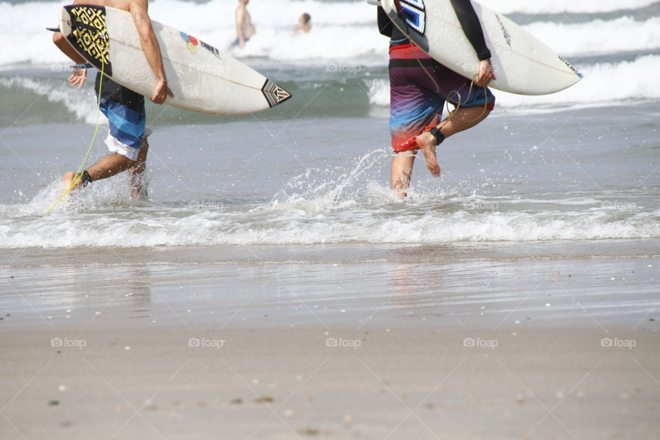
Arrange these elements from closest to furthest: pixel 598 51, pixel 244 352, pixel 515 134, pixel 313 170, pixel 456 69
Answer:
pixel 244 352, pixel 456 69, pixel 313 170, pixel 515 134, pixel 598 51

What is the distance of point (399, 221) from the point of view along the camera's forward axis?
9.95 metres

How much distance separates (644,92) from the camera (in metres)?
26.7

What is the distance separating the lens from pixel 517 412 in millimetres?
3852

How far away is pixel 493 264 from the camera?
789 centimetres

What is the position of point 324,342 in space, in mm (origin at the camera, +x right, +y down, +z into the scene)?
(-17, 404, 5215)

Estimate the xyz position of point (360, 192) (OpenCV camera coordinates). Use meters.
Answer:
(0.24, -0.22, 12.44)

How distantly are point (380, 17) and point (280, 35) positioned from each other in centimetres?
3329

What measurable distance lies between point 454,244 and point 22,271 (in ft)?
8.01

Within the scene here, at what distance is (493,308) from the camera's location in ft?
19.6

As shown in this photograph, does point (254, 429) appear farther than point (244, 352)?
No

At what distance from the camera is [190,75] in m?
12.1

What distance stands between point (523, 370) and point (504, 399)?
1.48ft

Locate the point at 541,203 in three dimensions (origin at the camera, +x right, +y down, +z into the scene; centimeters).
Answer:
(146, -12, 1095)

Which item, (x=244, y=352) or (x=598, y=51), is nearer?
(x=244, y=352)

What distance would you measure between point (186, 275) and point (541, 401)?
4.25 m

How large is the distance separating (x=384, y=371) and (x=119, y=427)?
96 centimetres

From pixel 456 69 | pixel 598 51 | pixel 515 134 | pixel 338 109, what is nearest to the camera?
pixel 456 69

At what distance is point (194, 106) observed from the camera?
12211mm

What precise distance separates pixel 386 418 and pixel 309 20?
4273 centimetres

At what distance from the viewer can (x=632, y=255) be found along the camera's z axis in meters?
8.08

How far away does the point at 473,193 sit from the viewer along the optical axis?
12281mm

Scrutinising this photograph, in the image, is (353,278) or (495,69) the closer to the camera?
(353,278)
